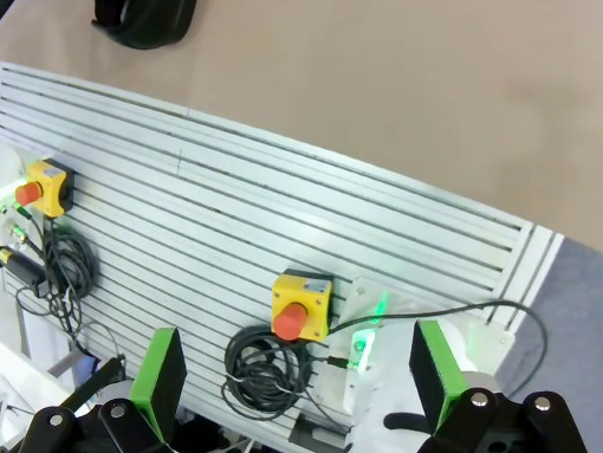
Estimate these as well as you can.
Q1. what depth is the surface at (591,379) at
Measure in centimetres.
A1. Depth: 128.4 centimetres.

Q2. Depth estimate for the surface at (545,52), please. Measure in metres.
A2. 0.302 metres, roughly.

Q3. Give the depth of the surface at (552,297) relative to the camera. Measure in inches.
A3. Its depth is about 48.8 inches.

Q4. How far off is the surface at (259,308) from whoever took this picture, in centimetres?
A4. The camera is 65.3 centimetres from the surface at (259,308).

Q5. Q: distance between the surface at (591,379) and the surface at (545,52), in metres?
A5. About 1.508 metres, straight-line.

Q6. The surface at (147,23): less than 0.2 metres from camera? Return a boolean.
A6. false

